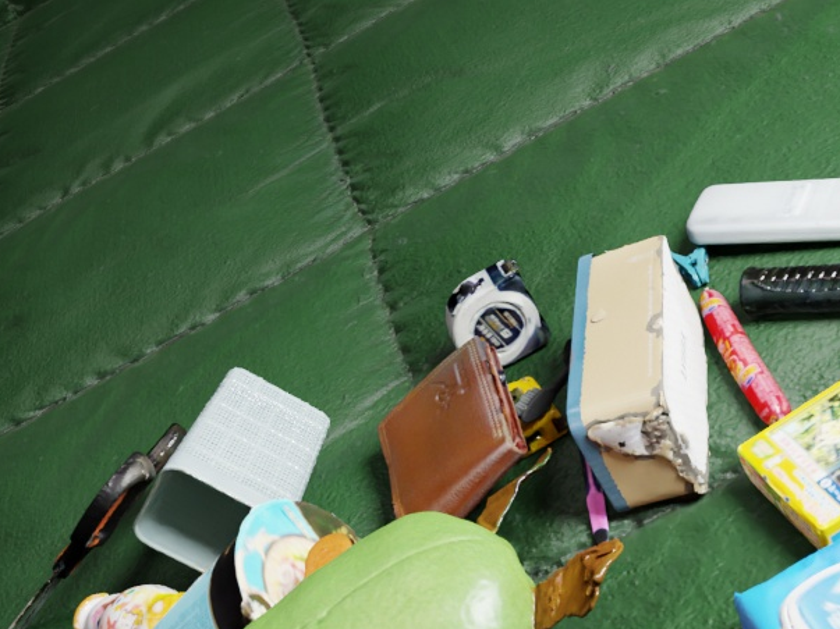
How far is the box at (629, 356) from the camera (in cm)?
77.6
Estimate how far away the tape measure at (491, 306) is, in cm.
90.0
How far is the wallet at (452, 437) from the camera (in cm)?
81.6
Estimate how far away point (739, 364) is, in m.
0.783
